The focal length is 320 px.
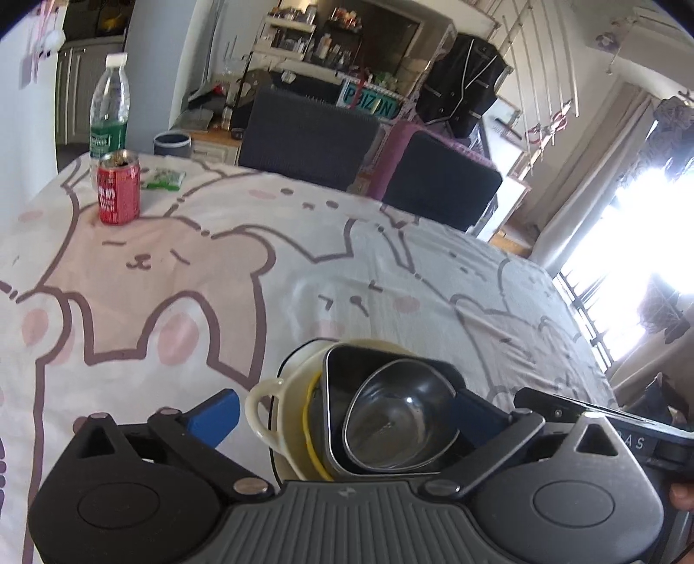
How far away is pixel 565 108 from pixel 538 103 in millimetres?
268

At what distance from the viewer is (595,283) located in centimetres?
229.7

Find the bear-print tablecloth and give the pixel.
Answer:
(217,282)

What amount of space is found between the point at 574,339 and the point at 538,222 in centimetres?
275.9

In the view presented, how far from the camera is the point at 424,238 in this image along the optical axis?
2.058 ft

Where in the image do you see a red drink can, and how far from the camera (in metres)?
(118,187), 0.320 metres

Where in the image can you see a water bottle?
[109,109]

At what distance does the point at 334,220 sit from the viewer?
549 millimetres

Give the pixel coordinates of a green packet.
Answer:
(165, 178)

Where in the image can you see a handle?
(253, 414)

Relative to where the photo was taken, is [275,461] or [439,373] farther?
[439,373]

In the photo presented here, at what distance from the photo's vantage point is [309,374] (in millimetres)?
265

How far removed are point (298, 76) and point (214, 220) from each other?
1750 millimetres

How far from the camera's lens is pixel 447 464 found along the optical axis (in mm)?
215

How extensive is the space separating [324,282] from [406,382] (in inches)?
8.35

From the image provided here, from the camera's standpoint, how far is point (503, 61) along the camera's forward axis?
136.1 cm

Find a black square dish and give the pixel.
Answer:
(343, 360)

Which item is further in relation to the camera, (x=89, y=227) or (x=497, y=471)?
(x=89, y=227)

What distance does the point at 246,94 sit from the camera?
1.627 m

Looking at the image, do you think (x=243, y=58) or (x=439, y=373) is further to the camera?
(x=243, y=58)

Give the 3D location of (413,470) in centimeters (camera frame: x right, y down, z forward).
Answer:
(4.6, 10.6, 20.3)

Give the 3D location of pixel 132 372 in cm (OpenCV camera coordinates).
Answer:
(-20.3, 5.3, 25.8)

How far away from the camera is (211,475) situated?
0.204ft
